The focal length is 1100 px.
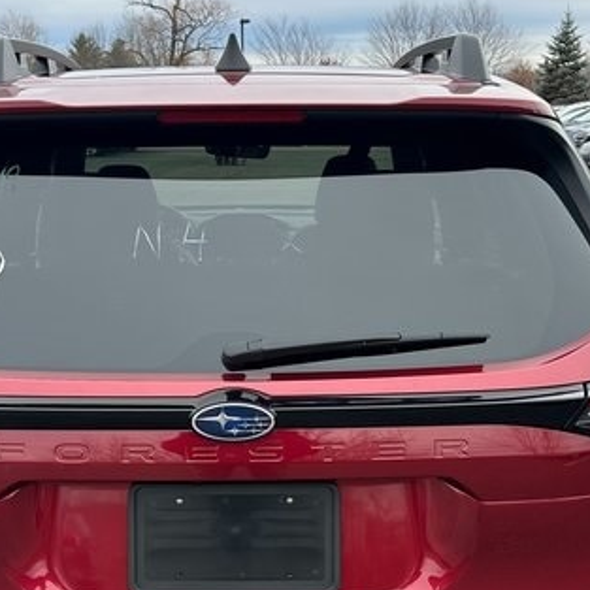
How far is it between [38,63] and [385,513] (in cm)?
176

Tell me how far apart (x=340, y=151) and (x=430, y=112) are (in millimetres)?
183

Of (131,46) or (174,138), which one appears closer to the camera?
(174,138)

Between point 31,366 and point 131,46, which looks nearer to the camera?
point 31,366

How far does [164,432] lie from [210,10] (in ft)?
193

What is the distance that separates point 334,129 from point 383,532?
2.50ft

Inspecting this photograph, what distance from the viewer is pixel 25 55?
307cm

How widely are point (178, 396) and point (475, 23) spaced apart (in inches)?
2446

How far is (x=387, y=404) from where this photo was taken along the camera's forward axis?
1862 millimetres

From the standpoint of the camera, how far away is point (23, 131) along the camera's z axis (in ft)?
6.96

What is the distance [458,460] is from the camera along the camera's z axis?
6.15 ft

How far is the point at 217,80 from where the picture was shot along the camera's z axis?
237 centimetres

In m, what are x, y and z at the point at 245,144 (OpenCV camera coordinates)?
(-0.10, -0.29, 2.17)

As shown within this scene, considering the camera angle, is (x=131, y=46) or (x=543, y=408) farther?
(x=131, y=46)

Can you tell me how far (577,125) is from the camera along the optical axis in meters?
26.2

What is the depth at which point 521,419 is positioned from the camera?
1.89m

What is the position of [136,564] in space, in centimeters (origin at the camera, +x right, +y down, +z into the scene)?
(-28, 47, 188)

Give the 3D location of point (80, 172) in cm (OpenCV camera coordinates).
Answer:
(-41, -23, 213)

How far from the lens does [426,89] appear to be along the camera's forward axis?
2.23 meters

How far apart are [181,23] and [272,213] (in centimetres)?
5836

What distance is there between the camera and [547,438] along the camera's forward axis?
1896 mm
